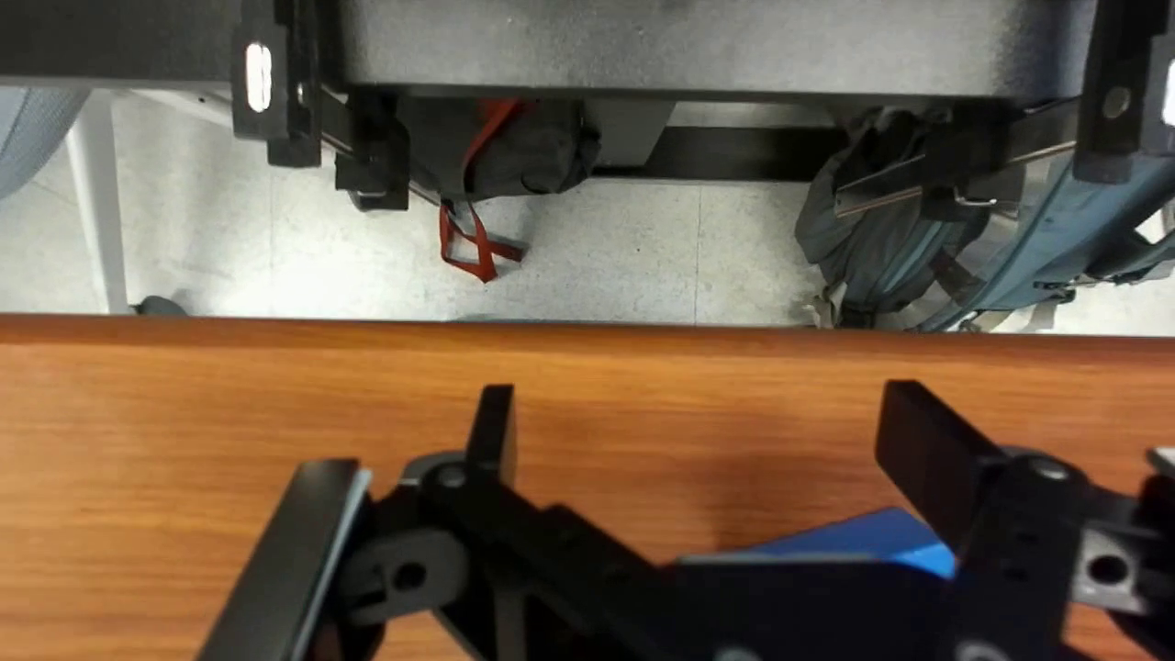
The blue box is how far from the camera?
20.2 centimetres.
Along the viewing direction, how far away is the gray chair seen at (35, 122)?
51.9 centimetres.
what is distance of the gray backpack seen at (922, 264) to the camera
68.6 centimetres.
